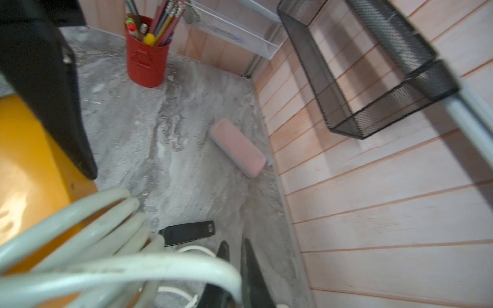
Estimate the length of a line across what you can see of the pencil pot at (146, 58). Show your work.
Real size ≈ 8.8 cm
Opposite edges: (127, 55), (166, 63)
Apparent size = sqrt((166 - 127)^2 + (63 - 55)^2) = 40 px
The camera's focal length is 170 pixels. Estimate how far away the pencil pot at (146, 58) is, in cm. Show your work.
Depth = focal length * real size / apparent size = 170 * 8.8 / 40 = 37.4 cm
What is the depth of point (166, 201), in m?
0.353
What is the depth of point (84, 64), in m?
0.406
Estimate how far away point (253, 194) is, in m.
0.450
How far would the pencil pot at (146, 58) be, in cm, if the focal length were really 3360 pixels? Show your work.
Depth = focal length * real size / apparent size = 3360 * 8.8 / 40 = 739.2 cm
